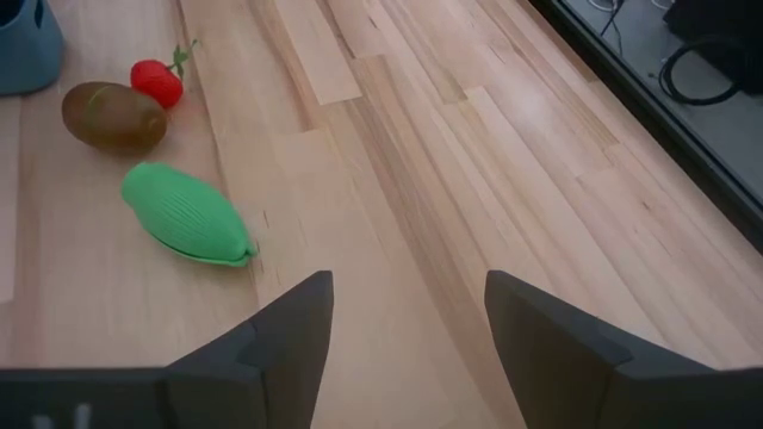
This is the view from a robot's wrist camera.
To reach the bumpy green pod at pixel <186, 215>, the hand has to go left.
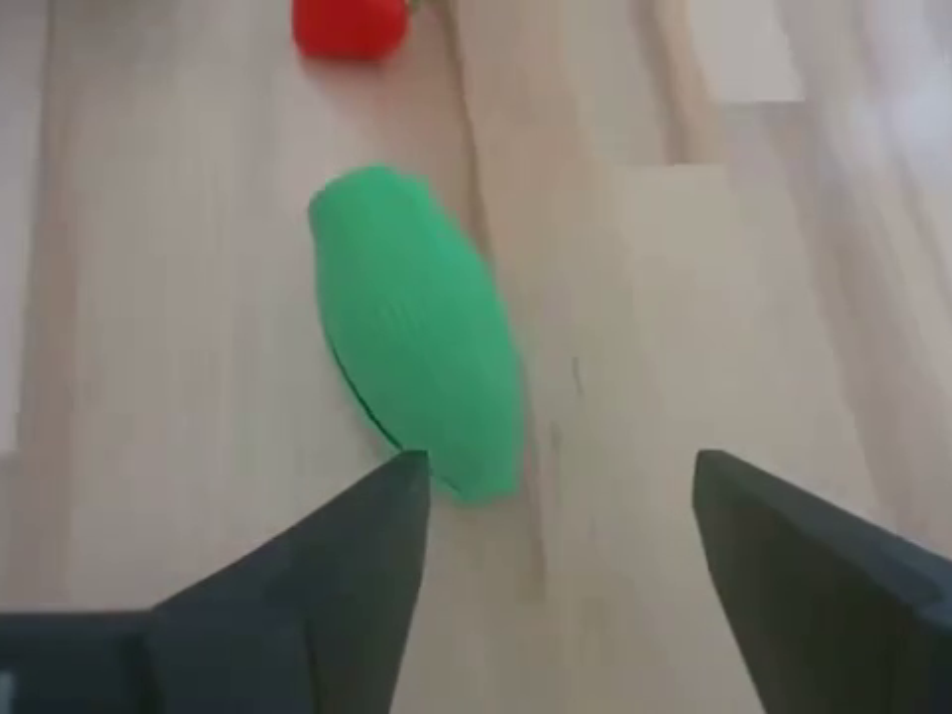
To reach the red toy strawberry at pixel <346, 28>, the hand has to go left.
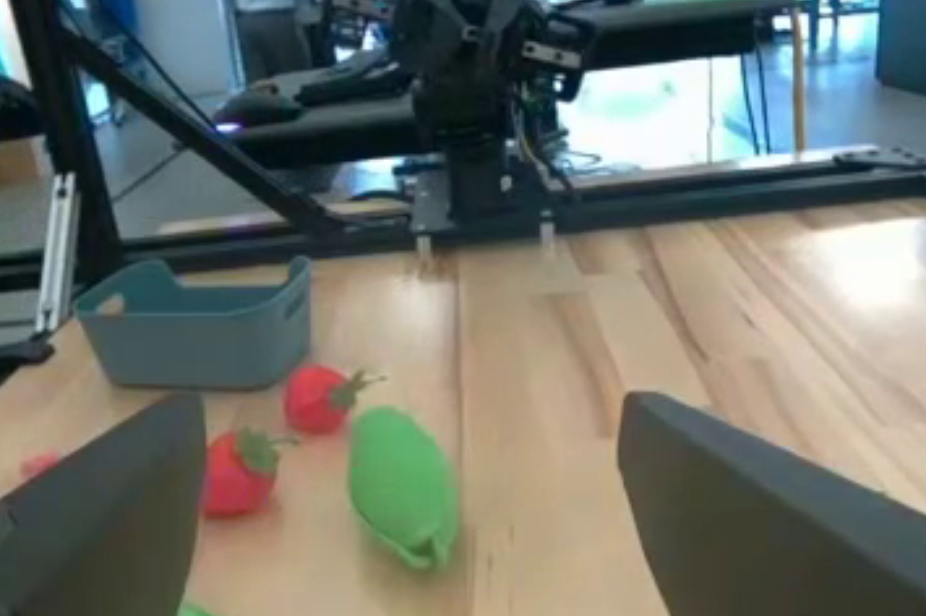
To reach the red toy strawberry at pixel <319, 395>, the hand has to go left.
